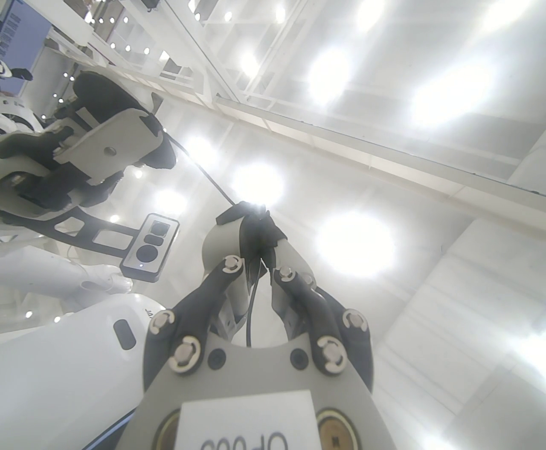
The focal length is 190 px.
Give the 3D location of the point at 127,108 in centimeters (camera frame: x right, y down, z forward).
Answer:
(-7.1, -6.1, 10.0)

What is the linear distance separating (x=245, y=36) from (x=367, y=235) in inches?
231.34

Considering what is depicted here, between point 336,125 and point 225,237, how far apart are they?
486.1 cm

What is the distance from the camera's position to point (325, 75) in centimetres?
425.2

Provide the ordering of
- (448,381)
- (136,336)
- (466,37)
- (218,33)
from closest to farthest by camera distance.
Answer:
(136,336) → (466,37) → (448,381) → (218,33)

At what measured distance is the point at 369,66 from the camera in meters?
3.856

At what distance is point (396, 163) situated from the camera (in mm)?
3673

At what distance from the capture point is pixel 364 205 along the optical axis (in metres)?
4.192

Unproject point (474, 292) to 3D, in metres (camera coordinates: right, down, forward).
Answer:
(3.857, 1.247, 3.458)

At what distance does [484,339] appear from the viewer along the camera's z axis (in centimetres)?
336.6

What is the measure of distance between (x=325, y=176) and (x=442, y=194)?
7.330 ft

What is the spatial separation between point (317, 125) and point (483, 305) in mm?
4694

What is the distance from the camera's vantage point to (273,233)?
4.74 inches

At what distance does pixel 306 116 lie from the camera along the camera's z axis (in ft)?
14.633

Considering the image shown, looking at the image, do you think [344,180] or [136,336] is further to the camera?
[344,180]

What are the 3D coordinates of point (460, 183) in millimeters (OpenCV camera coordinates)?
(3404, -699, 3270)

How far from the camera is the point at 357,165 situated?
4279 mm

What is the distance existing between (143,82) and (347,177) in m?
6.444

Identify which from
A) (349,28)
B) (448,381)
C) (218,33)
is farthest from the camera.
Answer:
(218,33)

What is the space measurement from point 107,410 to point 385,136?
15.773 feet

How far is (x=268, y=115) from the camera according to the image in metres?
4.642

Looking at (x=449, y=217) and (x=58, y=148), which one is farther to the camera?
(x=449, y=217)

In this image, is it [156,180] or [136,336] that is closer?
[136,336]
